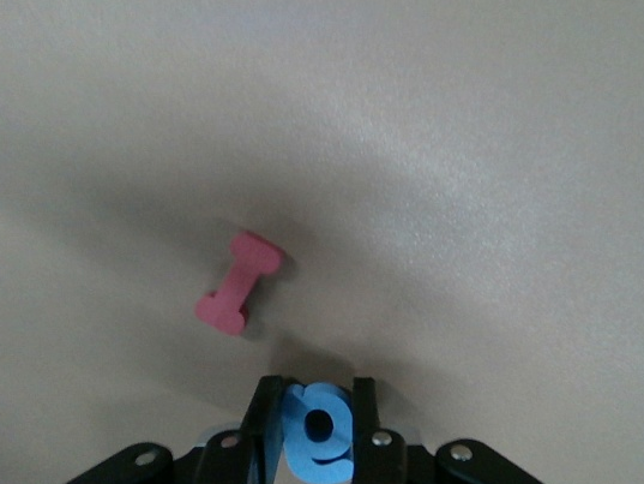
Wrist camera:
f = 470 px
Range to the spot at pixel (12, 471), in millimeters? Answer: 159
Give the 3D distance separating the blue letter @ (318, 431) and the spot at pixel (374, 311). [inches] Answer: 1.6
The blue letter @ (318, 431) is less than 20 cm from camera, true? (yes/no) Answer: yes
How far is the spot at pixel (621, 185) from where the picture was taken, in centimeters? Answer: 14.8
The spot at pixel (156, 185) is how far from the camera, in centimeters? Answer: 14.9
